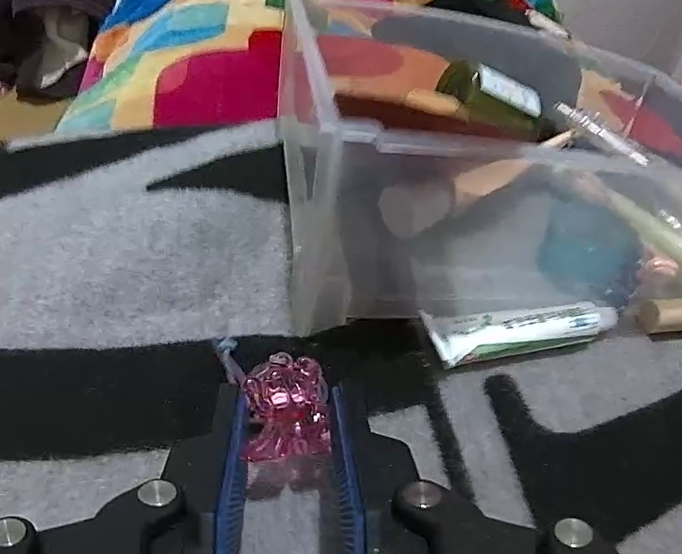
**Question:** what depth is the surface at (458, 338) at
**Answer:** The scene depth at the surface at (458, 338) is 16.1 cm.

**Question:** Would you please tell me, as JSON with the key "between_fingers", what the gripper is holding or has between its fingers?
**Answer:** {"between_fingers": "shiny pink translucent trinket"}

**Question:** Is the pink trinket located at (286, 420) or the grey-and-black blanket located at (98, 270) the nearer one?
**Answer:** Between the pink trinket located at (286, 420) and the grey-and-black blanket located at (98, 270), the one that comes first in depth is the pink trinket.

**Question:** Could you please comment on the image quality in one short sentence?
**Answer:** The image is somewhat soft and grainy, but the main objects are still easy to make out.

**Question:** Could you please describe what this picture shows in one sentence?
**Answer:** A black gripper with blue-lined fingers is positioned around a shiny pink translucent object on a grey-and-black patterned blanket, with a white tube and a clear plastic bin of assorted items nearby.

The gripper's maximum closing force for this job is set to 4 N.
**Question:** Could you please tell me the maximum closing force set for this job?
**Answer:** The maximum closing force is set to 4 N.

